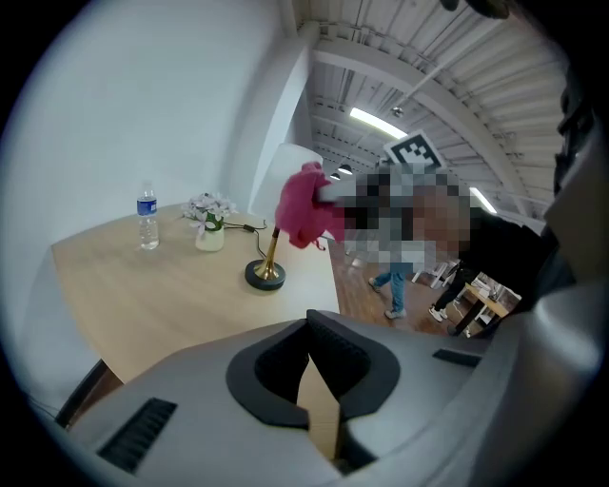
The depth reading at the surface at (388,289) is 220.5cm.
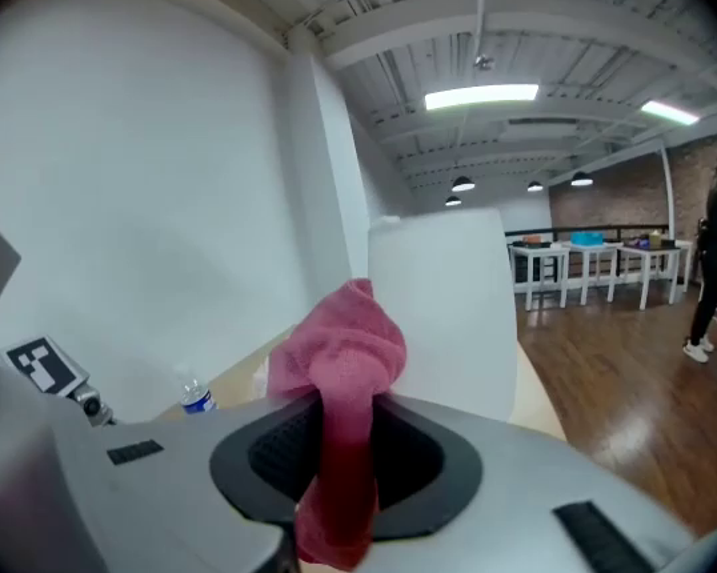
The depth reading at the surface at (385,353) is 9.8cm.
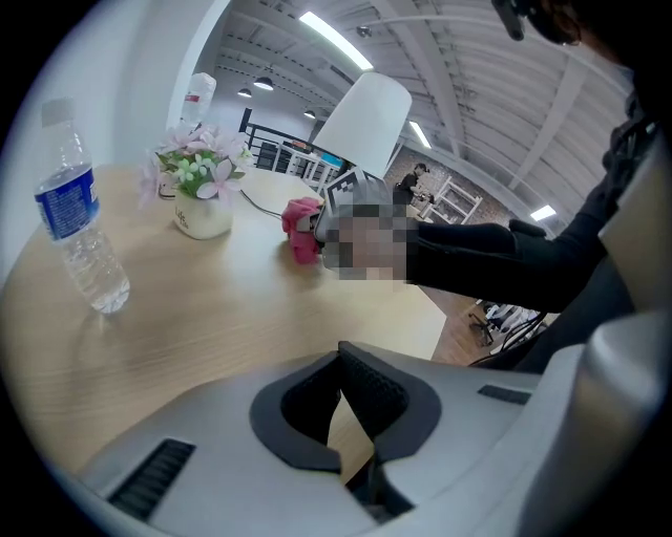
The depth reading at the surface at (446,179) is 340.0cm.
